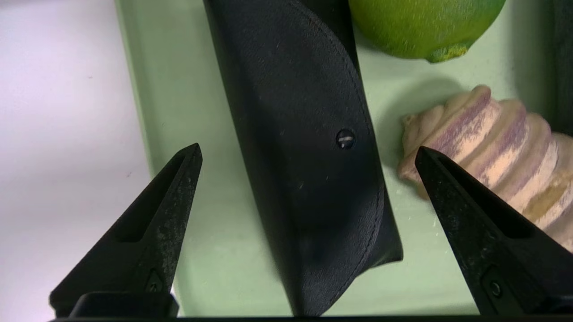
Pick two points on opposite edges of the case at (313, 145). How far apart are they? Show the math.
Physical size ≈ 6.6 cm
Edge pixels: (244, 162), (374, 131)
Size in pixels = sqrt((374 - 244)^2 + (162 - 131)^2) = 134 px
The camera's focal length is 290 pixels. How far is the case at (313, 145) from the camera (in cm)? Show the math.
Distance = focal length * physical size / size in pixels = 290 * 6.6 / 134 = 14.3 cm
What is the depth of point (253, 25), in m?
0.130
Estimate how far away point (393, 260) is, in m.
0.167
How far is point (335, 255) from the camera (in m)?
0.144
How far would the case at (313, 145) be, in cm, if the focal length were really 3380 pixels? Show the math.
Distance = focal length * physical size / size in pixels = 3380 * 6.6 / 134 = 166.5 cm
